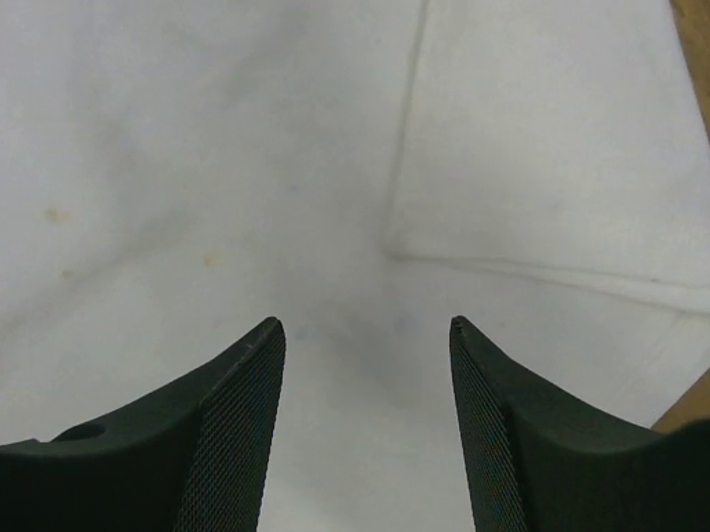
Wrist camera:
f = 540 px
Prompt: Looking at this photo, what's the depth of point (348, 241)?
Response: About 186 mm

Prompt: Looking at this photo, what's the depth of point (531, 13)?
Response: About 169 mm

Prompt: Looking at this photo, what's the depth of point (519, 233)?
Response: About 186 mm

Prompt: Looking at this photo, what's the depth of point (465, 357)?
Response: About 118 mm

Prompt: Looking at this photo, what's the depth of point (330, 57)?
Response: About 171 mm

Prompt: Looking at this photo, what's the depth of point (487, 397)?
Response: About 93 mm

